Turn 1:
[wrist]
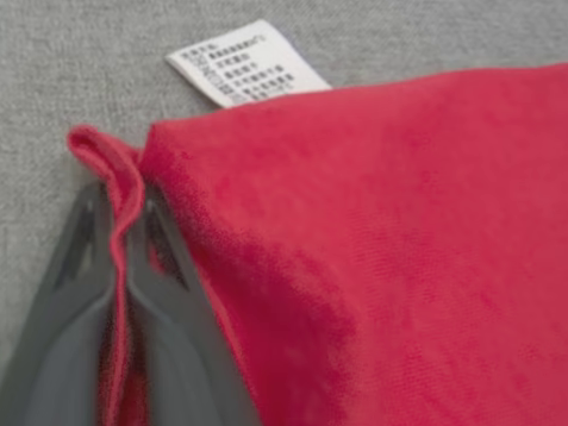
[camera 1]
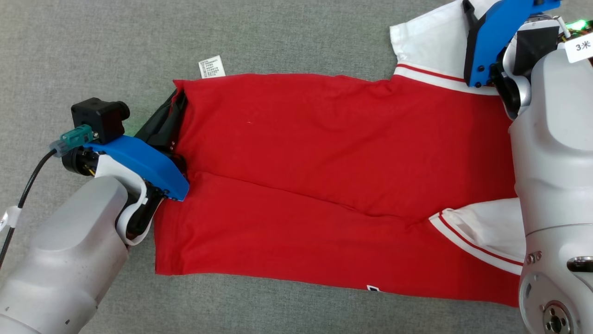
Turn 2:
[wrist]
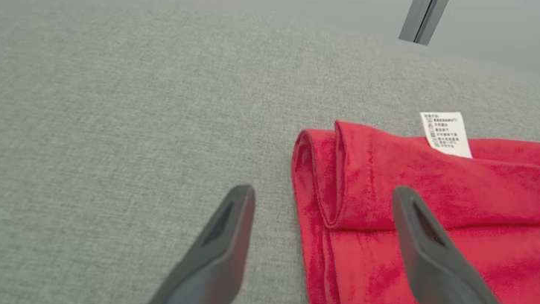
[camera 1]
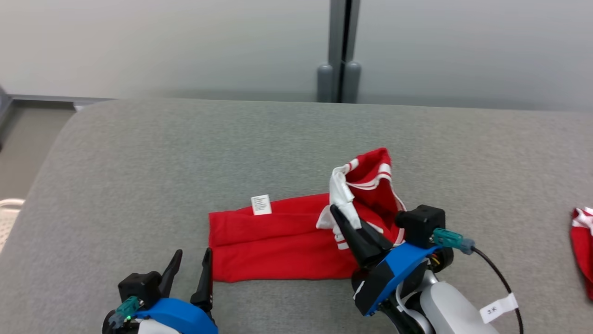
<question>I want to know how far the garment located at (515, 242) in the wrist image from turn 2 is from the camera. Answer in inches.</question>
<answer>6.2 inches</answer>
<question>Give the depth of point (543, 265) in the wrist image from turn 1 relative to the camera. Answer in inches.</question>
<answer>4.9 inches</answer>
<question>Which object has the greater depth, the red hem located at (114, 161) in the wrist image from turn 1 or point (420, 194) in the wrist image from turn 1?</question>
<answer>point (420, 194) in the wrist image from turn 1</answer>
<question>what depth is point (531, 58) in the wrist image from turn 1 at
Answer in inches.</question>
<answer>6.3 inches</answer>
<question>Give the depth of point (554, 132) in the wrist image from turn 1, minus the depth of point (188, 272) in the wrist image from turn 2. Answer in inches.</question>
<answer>2.7 inches</answer>
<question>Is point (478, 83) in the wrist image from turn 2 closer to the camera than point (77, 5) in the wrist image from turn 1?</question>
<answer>no</answer>
